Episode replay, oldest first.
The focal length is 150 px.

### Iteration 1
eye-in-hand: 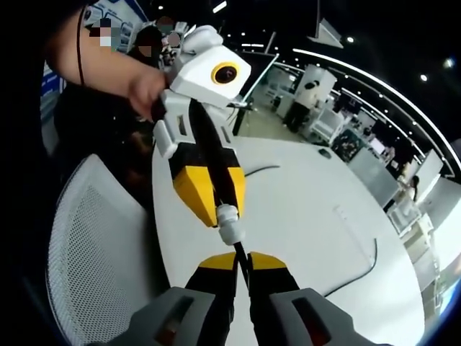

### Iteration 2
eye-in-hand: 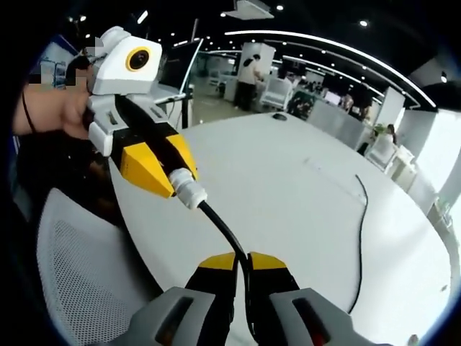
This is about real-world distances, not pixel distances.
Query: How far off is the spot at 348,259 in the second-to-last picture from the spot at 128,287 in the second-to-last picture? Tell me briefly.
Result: 56.7 cm
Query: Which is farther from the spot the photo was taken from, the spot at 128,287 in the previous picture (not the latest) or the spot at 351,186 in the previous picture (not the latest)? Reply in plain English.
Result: Looks like the spot at 351,186 in the previous picture (not the latest).
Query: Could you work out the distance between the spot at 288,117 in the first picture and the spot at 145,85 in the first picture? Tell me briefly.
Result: Around 376.6 cm, point to point.
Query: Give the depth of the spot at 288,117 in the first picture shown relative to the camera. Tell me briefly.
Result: Looks like 336.5 cm.
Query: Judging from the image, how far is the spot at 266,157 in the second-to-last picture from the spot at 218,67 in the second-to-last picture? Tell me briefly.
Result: Estimated: 50.0 cm.
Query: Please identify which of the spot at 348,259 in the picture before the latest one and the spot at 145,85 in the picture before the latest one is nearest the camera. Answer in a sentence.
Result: That's the spot at 145,85 in the picture before the latest one.
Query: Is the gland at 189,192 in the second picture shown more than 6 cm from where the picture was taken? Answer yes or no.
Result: Yes
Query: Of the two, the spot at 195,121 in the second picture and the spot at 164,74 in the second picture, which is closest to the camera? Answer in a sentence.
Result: The spot at 164,74 in the second picture sits closer.
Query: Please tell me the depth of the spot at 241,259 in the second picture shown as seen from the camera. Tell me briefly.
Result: About 10.7 cm.
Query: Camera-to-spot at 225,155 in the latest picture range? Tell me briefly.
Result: Roughly 49.1 cm from the viewpoint.
